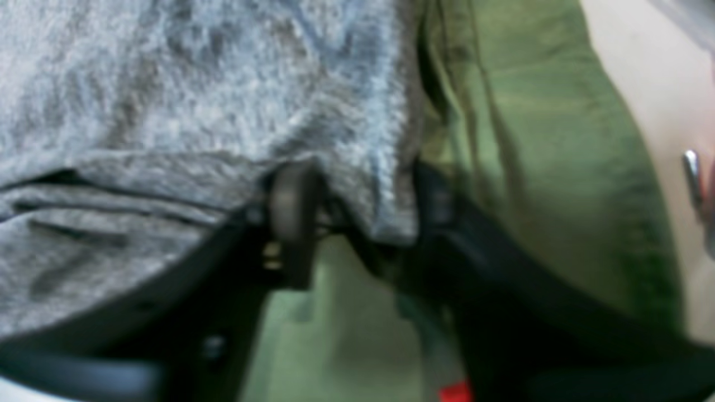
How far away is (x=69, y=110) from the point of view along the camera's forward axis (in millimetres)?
122

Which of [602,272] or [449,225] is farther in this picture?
[602,272]

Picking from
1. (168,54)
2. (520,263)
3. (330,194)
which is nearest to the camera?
(520,263)

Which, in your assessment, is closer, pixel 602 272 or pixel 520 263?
pixel 520 263

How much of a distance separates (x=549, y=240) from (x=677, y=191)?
55 millimetres

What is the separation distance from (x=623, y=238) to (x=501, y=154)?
0.171 ft

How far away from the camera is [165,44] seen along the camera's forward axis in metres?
0.129

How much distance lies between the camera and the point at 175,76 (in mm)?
128

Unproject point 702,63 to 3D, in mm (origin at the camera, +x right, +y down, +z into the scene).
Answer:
(138, -56, 120)

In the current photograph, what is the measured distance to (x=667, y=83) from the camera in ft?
0.393

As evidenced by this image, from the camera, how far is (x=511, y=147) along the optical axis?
0.383 feet

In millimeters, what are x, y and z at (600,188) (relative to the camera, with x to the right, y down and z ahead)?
(88, -5, 111)

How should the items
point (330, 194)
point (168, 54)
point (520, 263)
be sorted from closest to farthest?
1. point (520, 263)
2. point (330, 194)
3. point (168, 54)

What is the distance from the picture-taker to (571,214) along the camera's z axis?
0.113 m

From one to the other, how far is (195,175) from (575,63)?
15.1 centimetres

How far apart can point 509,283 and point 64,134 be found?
0.166m

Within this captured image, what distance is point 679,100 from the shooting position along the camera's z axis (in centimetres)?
11.9

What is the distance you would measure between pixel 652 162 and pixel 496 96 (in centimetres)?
6.5

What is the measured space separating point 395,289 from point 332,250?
1.04 inches

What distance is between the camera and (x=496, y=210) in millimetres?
110

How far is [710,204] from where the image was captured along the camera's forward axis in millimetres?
115

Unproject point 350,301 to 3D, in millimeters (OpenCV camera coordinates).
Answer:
(-3, 36, 110)

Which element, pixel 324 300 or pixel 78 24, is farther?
pixel 78 24
